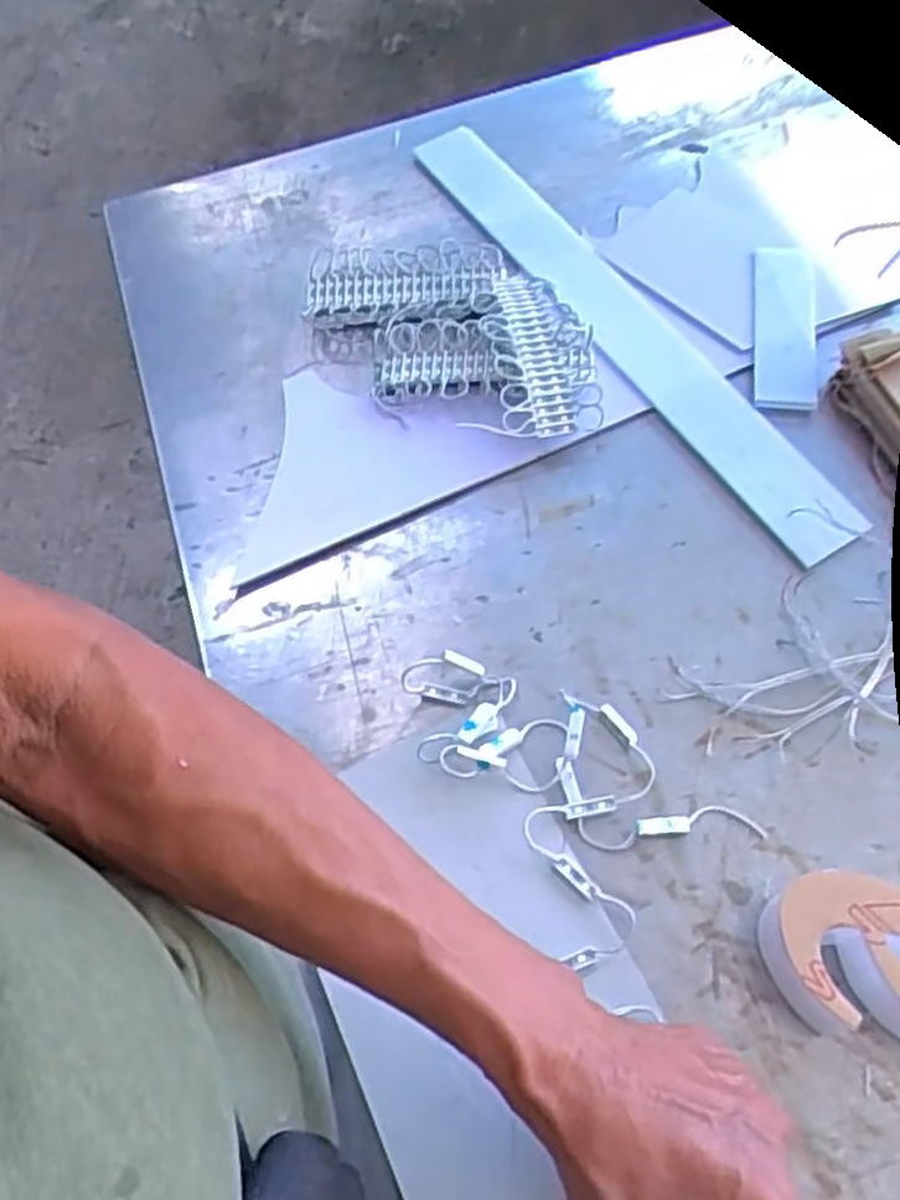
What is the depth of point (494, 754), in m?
0.461
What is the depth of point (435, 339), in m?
0.600
